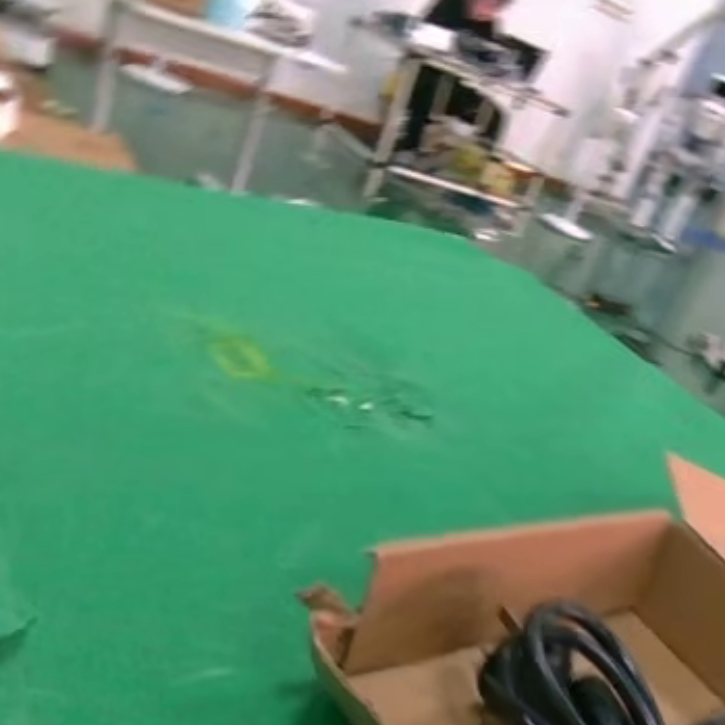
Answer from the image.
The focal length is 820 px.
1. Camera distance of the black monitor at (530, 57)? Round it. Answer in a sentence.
The black monitor at (530, 57) is at a depth of 440 centimeters.
